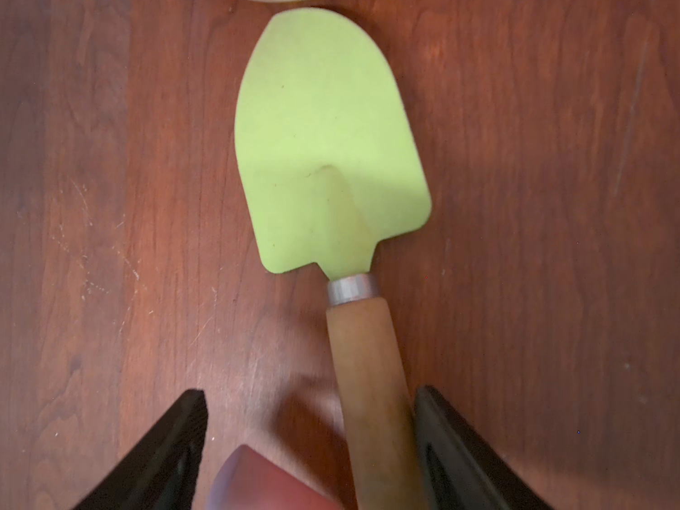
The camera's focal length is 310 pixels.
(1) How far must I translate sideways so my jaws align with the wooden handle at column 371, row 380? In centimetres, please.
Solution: 1.6 cm to the right
